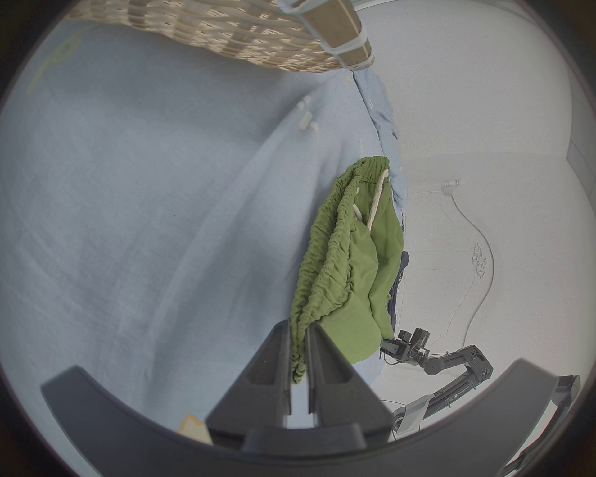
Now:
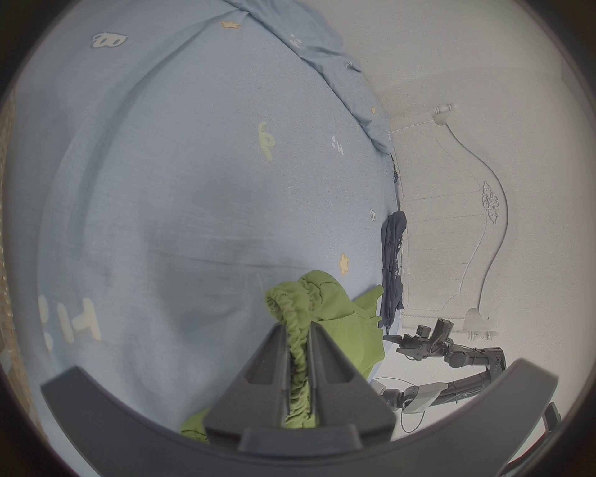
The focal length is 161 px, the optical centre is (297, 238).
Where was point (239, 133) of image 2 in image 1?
[356, 137]
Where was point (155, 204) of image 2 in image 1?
[339, 135]
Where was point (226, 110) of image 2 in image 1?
[353, 124]
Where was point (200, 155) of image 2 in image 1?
[349, 134]
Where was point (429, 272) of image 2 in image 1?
[420, 314]
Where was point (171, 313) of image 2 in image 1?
[336, 177]
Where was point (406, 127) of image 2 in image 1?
[418, 192]
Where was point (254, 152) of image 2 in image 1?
[359, 150]
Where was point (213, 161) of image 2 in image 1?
[351, 140]
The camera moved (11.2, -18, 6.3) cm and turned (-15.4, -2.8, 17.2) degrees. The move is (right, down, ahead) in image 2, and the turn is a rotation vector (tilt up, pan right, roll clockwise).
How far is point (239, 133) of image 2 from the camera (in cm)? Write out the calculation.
Same point in image 1: (356, 137)
Lens distortion: too large to triangulate
Depth ≈ 13.8 cm
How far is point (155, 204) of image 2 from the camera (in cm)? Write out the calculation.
Same point in image 1: (339, 135)
Lens distortion: too large to triangulate
Depth ≈ 8.6 cm
